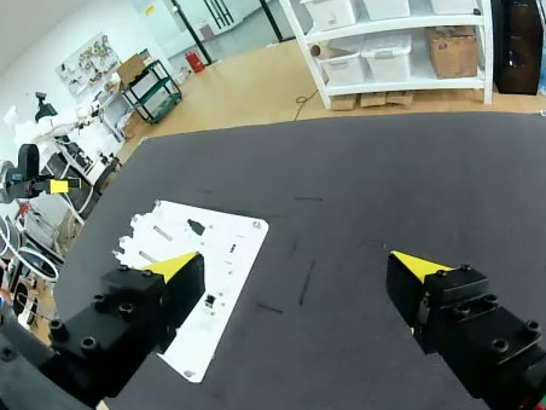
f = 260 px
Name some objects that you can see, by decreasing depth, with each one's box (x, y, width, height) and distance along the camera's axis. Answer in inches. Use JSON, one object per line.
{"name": "red fire extinguisher box", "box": [185, 51, 20, 22], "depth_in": 130.4}
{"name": "cardboard box", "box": [116, 54, 29, 32], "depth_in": 107.6}
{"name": "cardboard box", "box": [331, 94, 27, 17], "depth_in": 64.8}
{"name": "cardboard box", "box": [360, 92, 27, 16], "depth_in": 59.5}
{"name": "cardboard box", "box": [387, 91, 27, 14], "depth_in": 57.0}
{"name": "white plastic storage bin", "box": [318, 37, 48, 48], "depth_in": 55.5}
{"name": "white plastic storage bin", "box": [361, 34, 51, 48], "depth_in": 50.0}
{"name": "cardboard box", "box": [428, 25, 50, 54], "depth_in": 43.5}
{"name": "white perforated board", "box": [115, 201, 153, 182], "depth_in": 13.8}

